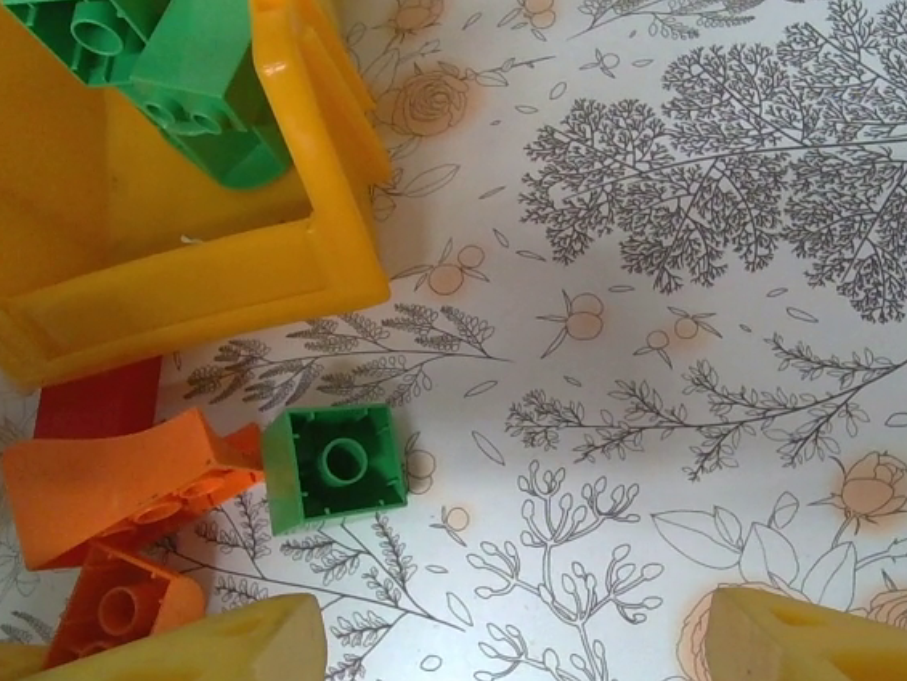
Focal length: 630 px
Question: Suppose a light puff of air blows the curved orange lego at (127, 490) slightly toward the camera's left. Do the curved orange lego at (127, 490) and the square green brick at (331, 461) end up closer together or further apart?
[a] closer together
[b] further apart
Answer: [b] further apart

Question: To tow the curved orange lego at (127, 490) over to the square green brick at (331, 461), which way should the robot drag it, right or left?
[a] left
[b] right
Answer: [b] right

